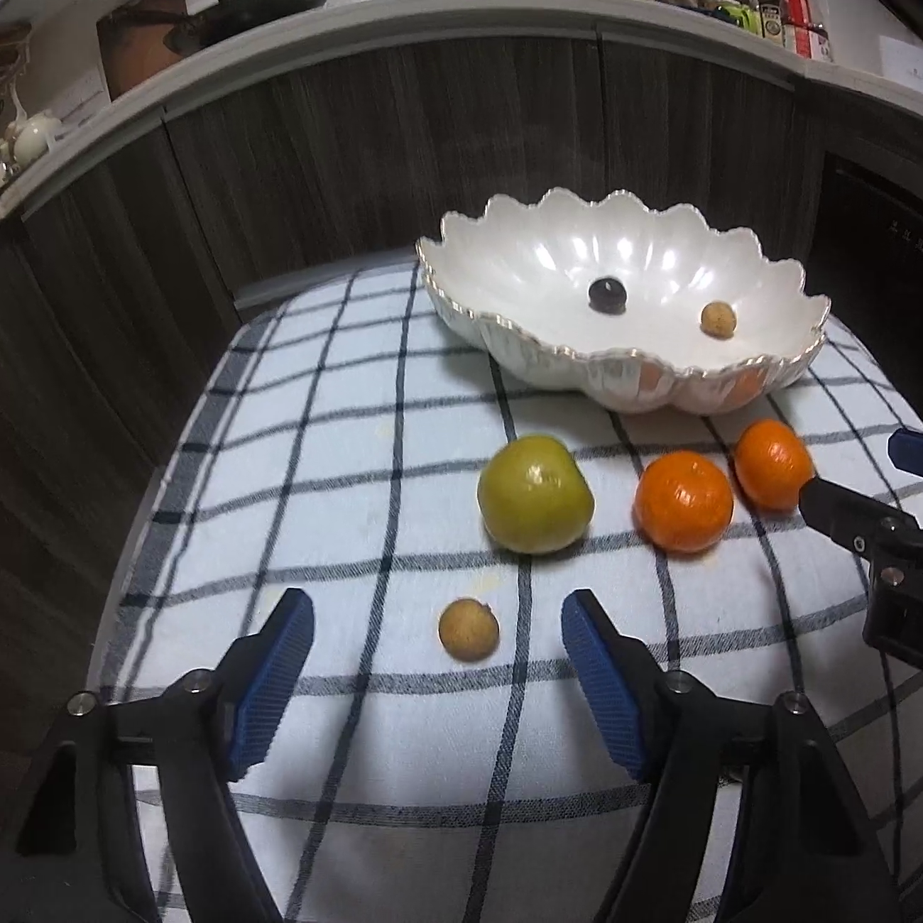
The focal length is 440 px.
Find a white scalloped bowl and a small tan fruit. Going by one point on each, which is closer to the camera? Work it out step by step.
White scalloped bowl: pixel (627, 384), depth ≈ 17.4 cm
Small tan fruit: pixel (468, 630), depth ≈ 14.9 cm
Compare the depths: 14.9 < 17.4
Answer: small tan fruit
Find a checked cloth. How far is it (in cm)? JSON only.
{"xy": [329, 455], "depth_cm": 23.8}
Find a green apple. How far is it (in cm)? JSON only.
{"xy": [534, 494], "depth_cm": 15.8}
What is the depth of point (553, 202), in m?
0.33
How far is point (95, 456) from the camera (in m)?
0.68
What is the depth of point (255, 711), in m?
0.07
